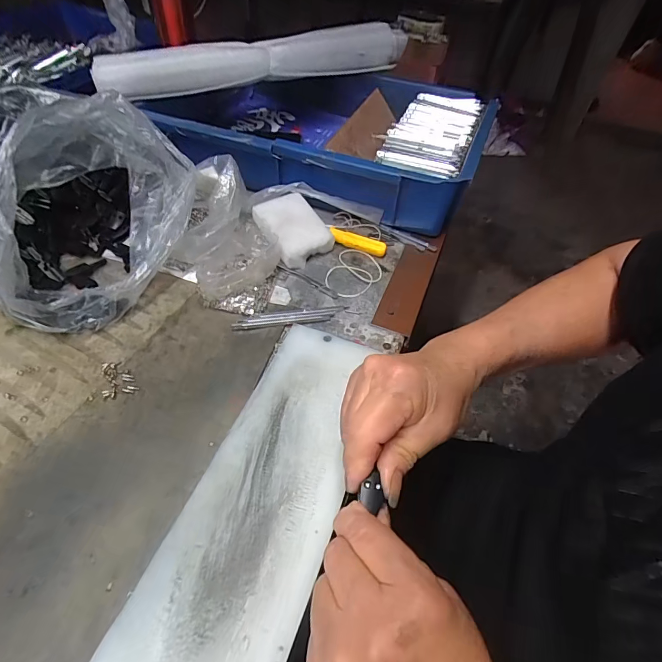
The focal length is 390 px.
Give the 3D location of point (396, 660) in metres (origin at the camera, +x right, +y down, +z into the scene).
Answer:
(0.025, 0.127, 0.151)

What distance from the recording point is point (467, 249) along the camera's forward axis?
4.549ft

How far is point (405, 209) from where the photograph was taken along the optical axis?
1.503ft

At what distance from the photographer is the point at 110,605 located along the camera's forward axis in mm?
224

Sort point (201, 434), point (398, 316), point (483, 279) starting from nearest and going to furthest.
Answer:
point (201, 434)
point (398, 316)
point (483, 279)

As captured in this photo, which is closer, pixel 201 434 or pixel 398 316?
pixel 201 434

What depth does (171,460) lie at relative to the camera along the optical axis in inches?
11.03

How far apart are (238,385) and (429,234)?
28.2cm

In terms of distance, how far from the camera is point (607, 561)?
0.19 m

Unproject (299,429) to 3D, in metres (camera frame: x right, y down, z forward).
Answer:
(-0.023, 0.073, 0.293)

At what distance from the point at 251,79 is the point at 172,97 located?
0.10 meters

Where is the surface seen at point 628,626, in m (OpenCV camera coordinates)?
(0.130, 0.129, 0.172)

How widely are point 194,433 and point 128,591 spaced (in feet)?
0.33

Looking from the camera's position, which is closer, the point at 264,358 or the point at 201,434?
the point at 201,434

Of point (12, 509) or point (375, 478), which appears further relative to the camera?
point (12, 509)

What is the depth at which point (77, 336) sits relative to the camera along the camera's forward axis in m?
0.35

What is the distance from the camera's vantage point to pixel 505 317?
0.937 feet

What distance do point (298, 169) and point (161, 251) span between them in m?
0.18

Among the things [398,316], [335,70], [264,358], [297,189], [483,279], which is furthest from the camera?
[483,279]

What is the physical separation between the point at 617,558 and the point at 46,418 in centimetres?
36.8

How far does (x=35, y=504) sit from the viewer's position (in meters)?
0.26

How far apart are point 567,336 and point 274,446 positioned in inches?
8.97

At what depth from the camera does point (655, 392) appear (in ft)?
0.67
